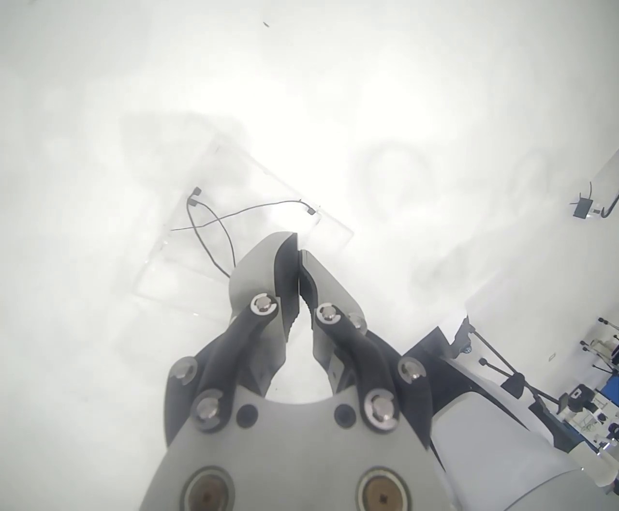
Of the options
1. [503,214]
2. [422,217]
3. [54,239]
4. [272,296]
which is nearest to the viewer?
[272,296]

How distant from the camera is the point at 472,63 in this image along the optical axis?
16.8 centimetres

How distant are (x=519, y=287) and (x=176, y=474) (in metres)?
2.362

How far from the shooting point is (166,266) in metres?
0.163

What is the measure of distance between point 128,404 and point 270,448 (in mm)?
230

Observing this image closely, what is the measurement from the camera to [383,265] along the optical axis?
0.735 feet

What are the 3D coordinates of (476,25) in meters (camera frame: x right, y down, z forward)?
(0.134, -0.176, 0.156)

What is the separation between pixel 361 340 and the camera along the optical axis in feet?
0.257

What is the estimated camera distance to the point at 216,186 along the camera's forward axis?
153 millimetres

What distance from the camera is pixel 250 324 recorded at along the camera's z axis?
0.278ft

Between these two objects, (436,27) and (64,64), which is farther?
(436,27)

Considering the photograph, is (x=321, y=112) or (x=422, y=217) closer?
(x=321, y=112)

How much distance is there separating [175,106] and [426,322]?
12.58 inches

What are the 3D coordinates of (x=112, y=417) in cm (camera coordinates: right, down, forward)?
(-17.6, 15.1, 20.0)

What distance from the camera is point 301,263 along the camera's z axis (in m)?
0.122

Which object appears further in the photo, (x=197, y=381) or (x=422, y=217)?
(x=422, y=217)

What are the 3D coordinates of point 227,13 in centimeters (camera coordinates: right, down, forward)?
(-4.1, -13.4, 11.8)

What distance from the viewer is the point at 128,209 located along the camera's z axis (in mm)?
142

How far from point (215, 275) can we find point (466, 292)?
0.292 m

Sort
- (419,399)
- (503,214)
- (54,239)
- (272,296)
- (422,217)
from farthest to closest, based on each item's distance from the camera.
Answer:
(503,214) > (422,217) > (54,239) > (272,296) > (419,399)

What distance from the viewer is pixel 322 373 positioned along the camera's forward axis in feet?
0.863

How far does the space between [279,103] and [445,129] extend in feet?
0.455

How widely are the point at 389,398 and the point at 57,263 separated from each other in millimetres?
202
